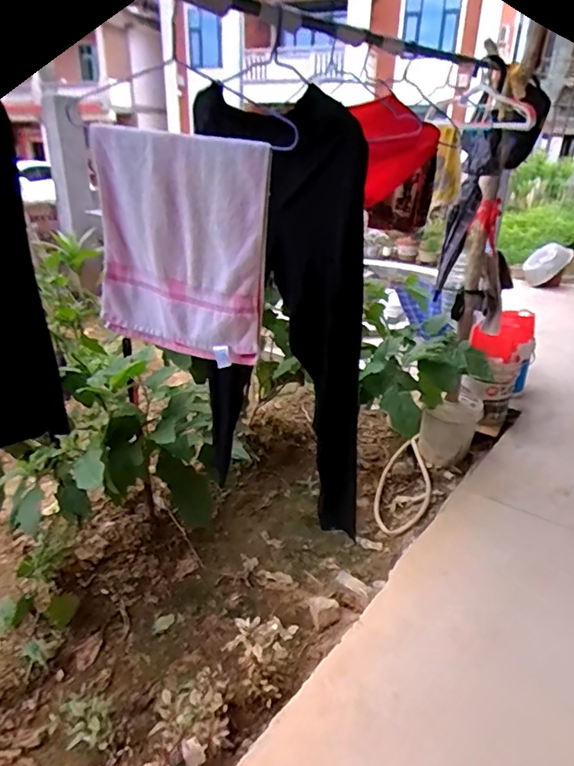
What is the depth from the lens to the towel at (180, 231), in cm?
89.7
